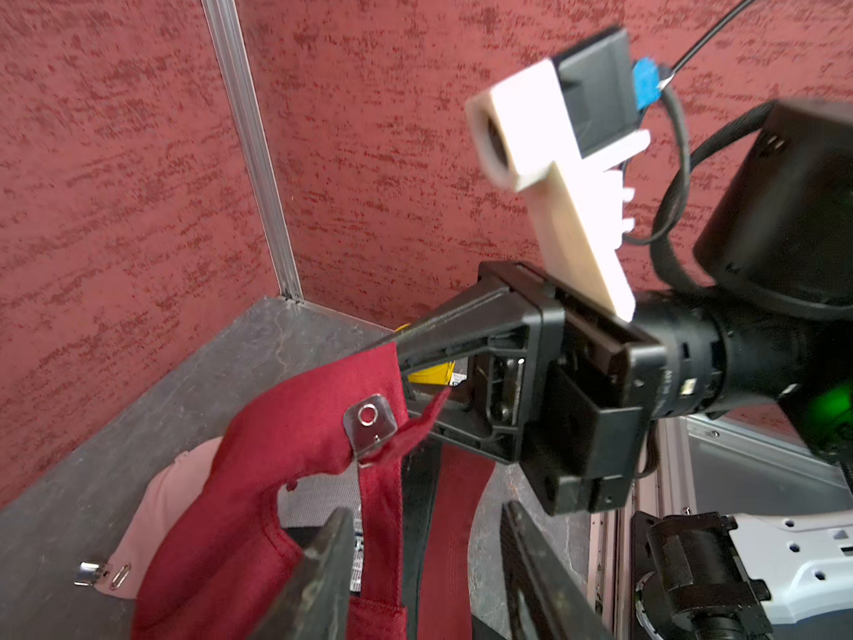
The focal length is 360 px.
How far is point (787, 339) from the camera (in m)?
0.154
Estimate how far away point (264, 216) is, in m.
0.738
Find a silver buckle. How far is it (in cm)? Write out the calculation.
Position in the image: (369, 424)
Opposite edges: (349, 439), (396, 419)
Size in pixels = sqrt((396 - 349)^2 + (439 - 419)^2) = 51 px
Physical size ≈ 1.7 cm
Distance from the camera = focal length * physical size / size in pixels = 360 * 1.7 / 51 = 12.0 cm
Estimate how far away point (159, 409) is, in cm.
57.4
